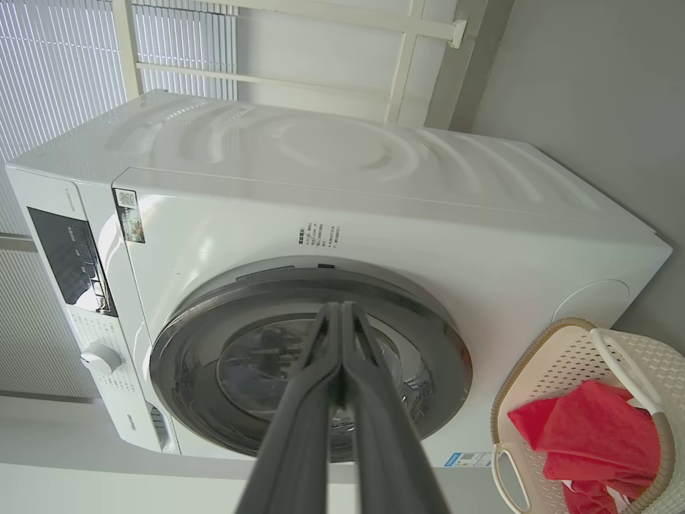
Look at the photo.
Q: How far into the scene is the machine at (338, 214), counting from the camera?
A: 38.3 centimetres, roughly.
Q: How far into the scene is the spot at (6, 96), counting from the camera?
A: 101.2 centimetres, roughly.
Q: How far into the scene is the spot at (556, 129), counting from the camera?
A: 68.6 centimetres, roughly.
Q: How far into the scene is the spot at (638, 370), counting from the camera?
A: 35.4 centimetres, roughly.
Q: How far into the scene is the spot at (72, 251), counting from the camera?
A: 41.4 centimetres, roughly.
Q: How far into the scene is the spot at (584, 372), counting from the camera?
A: 50.6 centimetres, roughly.
